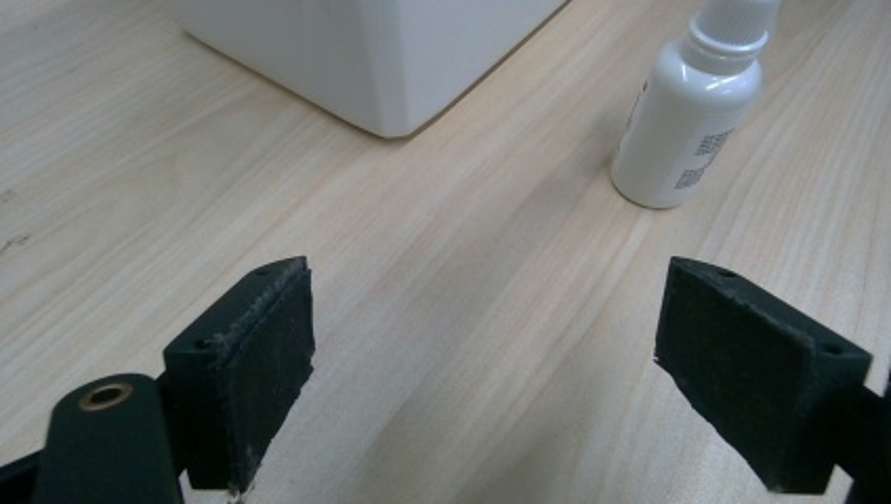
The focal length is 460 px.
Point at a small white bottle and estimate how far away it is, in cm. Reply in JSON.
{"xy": [702, 82], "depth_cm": 12.7}
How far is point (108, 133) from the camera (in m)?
0.198
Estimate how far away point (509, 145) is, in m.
0.189
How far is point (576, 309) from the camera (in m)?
0.150
